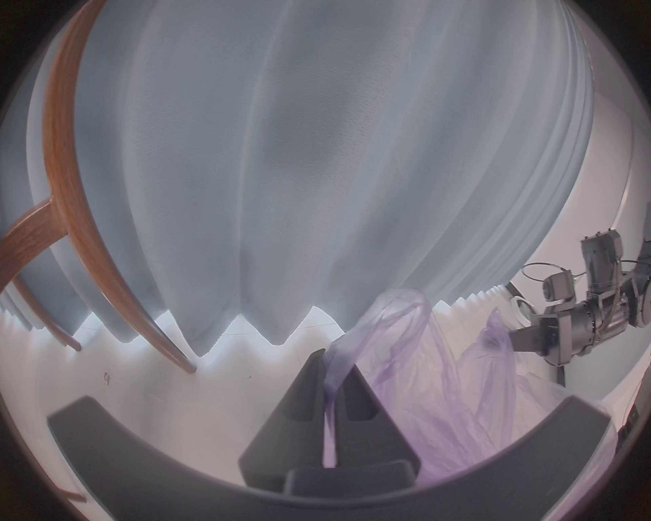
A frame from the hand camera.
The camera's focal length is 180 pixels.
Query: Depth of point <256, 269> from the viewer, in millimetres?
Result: ~276 millimetres
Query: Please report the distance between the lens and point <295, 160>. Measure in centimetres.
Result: ~16.4 centimetres
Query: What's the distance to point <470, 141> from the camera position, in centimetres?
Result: ~17.4 centimetres
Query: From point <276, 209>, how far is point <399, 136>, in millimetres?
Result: ~215 millimetres
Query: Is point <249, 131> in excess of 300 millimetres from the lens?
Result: no
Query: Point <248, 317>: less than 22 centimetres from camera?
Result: no
